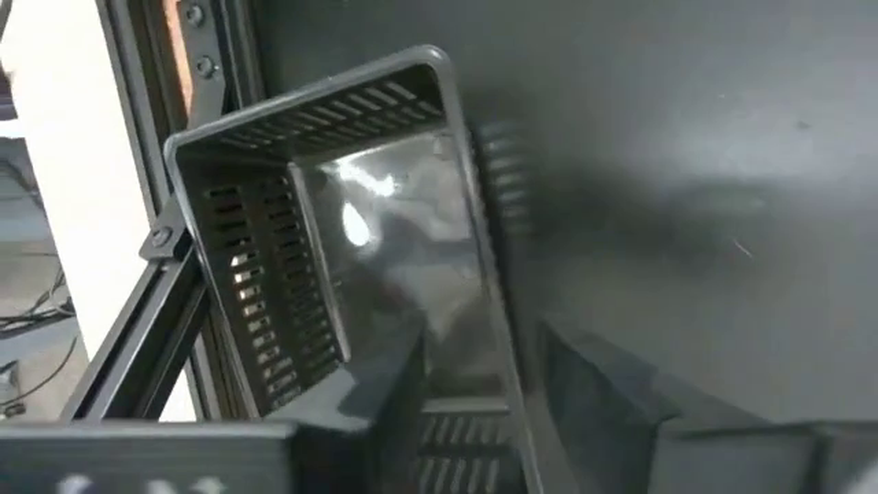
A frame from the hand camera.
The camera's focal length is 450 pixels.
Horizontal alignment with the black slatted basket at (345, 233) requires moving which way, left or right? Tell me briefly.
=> Left, no doubt.
